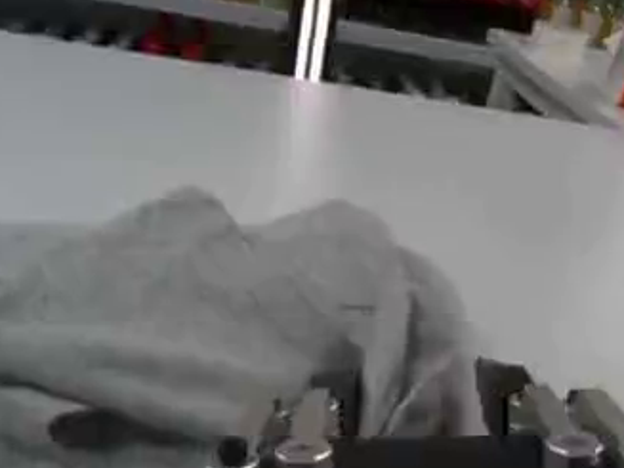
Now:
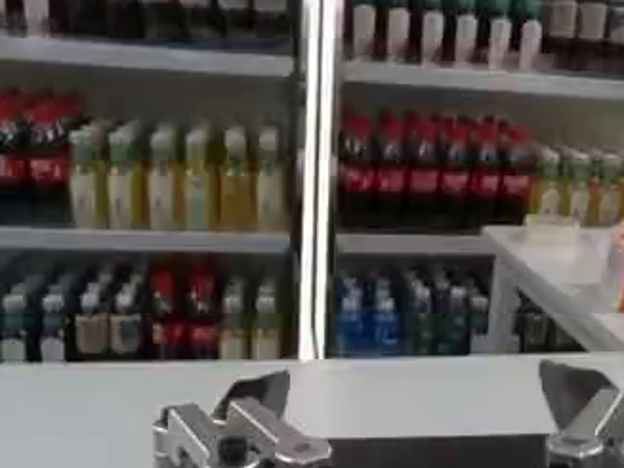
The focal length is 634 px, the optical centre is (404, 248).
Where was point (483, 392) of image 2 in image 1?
[480, 129]
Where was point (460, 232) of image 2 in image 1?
[465, 38]
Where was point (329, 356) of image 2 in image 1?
hidden
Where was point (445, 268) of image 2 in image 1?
[443, 79]
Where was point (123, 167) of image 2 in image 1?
out of view
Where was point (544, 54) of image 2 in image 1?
out of view
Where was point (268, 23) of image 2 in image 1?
out of view
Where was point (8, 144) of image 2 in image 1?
out of view
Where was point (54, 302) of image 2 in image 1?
hidden
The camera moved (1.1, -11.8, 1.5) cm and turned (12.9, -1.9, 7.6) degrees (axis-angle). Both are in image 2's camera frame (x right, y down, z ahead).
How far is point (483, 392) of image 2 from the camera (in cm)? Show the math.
Same point in image 1: (480, 129)
Lens distortion: small
Without the rotation = (480, 129) rotated by (-12.9, 1.9, -7.6) degrees = (493, 262)
Shift in y = 262 - 392 = -130 px
Pixels from centre = 262 - 248 = 14 px
Depth = (focal length · move down - pixels from centre · move ahead) / shift = (634 · (-11.8) - 14 · 1.5) / (-130) = (-7481.2 - 21) / (-130) = -7502.2 / (-130) = 57.7 cm
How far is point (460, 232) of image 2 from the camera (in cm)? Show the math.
Same point in image 1: (465, 38)
Lens distortion: small
Without the rotation = (465, 38) rotated by (-12.9, 1.9, -7.6) degrees = (465, 180)
Shift in y = 180 - 232 = -52 px
Pixels from centre = 180 - 248 = -68 px
Depth = (focal length · move down - pixels from centre · move ahead) / shift = (634 · (-11.8) - (-68) · 1.5) / (-52) = (-7481.2 - (-102)) / (-52) = -7379.2 / (-52) = 141.9 cm
